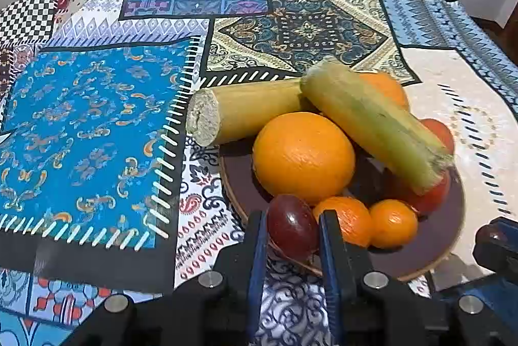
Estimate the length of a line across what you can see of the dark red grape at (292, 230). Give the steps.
Real span ≈ 2.6 cm
Opposite edges: (291, 195), (293, 260)
Apparent span = sqrt((293 - 291)^2 + (260 - 195)^2) = 65 px
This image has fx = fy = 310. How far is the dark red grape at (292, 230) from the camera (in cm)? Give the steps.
Depth = focal length * real span / apparent span = 310 * 2.6 / 65 = 12.4 cm
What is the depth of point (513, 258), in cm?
12.3
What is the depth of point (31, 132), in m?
0.20
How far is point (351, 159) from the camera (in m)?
0.19
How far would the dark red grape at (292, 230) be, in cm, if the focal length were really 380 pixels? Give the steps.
Depth = focal length * real span / apparent span = 380 * 2.6 / 65 = 15.2 cm
